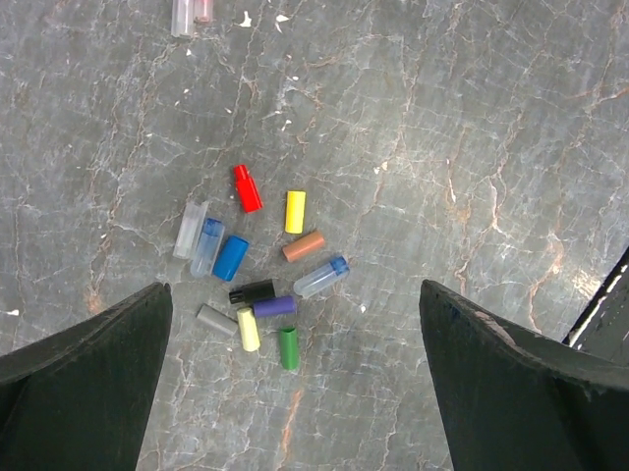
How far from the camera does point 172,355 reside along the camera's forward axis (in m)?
0.32

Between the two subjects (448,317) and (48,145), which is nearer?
(448,317)

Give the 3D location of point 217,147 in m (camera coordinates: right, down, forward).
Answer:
(-0.070, -0.063, 0.303)

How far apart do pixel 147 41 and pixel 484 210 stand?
27.7 cm

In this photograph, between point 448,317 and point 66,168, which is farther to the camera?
point 66,168

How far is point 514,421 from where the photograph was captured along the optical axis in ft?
0.28

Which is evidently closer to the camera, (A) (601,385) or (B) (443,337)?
(A) (601,385)

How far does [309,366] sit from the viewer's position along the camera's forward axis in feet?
1.08

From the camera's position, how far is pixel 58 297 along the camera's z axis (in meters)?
0.30

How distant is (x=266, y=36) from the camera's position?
0.30m

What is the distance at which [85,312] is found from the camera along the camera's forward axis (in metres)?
0.30

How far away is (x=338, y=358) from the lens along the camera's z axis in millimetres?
333

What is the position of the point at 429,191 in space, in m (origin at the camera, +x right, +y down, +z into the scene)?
(0.088, -0.033, 0.328)

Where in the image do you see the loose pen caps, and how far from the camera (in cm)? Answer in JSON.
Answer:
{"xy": [254, 293], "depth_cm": 30.8}

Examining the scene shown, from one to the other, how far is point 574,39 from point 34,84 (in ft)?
1.30

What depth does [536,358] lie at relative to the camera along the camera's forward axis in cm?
8.3

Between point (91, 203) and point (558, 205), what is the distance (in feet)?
1.17

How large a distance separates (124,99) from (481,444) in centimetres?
29.5
